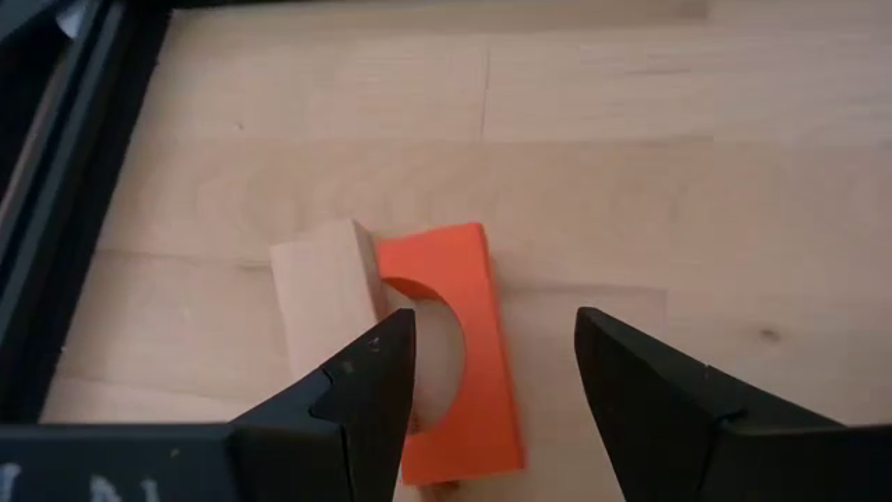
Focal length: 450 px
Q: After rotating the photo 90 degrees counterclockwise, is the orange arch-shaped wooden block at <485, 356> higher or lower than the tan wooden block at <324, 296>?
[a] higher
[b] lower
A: a
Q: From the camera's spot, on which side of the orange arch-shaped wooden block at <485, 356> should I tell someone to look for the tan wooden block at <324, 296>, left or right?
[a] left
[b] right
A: a
